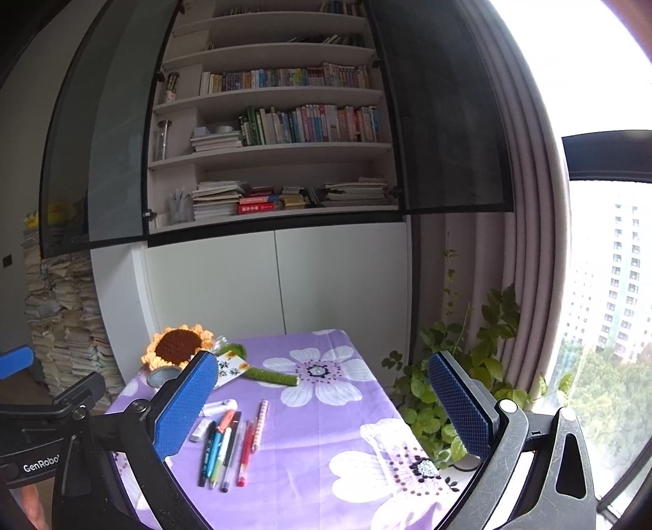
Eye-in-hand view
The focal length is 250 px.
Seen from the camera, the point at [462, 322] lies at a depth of 76.7 centimeters.
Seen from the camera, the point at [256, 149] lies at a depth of 83.2 centimeters.
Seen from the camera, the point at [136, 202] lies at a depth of 71.1 centimeters.
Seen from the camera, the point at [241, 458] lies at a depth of 29.0 centimeters.
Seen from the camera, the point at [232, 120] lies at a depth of 99.1 centimeters.
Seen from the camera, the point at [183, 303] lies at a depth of 85.2 centimeters.
